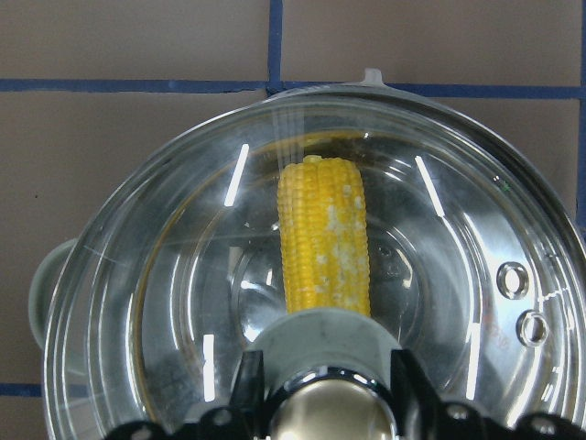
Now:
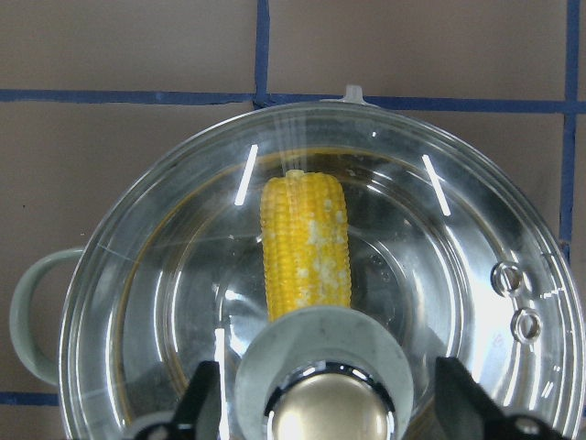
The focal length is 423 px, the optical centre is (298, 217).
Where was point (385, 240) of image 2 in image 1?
[403, 226]
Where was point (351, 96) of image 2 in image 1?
[370, 80]
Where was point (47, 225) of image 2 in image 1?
[60, 216]
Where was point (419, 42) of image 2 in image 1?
[434, 28]
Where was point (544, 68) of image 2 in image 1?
[560, 53]
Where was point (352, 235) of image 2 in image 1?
[370, 221]
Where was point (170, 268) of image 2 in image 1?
[188, 255]
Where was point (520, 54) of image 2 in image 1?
[536, 40]
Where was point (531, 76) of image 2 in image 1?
[547, 62]
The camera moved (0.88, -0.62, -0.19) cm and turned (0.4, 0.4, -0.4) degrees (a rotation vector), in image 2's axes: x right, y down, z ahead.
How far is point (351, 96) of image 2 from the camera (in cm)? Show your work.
Same point in image 1: (370, 80)
Lens distortion: small
With the camera's turn undone = (370, 80) rotated by (-0.4, -0.4, 0.4) degrees = (368, 84)
Disparity in x = 368 - 351 = 17 px
Pixels from centre = 368 - 298 = 70 px
Depth = (focal length * move right - pixels from centre * move ahead) / disparity = (423 * 0.88 - 70 * (-0.19)) / 17 = (372.24 - (-13.3)) / 17 = 385.54 / 17 = 22.7 cm
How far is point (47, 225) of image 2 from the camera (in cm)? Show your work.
Same point in image 1: (60, 216)
Lens distortion: small
With the camera's turn undone = (60, 216) rotated by (-0.4, -0.4, 0.4) degrees = (56, 217)
Disparity in x = 56 - 47 = 9 px, too small to triangulate
Estimated depth ≈ 33.1 cm
